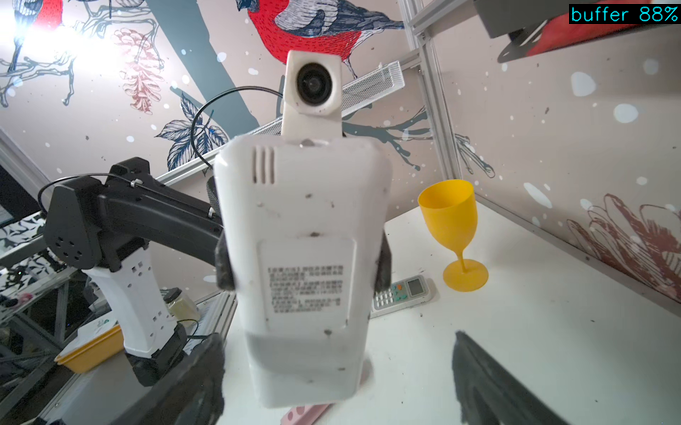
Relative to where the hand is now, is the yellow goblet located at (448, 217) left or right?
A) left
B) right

B

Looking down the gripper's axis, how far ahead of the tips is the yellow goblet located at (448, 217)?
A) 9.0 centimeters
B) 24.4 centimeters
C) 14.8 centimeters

B

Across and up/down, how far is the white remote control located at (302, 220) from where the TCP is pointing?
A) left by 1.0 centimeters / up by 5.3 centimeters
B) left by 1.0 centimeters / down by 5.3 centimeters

A

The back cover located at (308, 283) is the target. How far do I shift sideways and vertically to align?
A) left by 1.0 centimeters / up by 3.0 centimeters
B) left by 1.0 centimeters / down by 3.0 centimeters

A

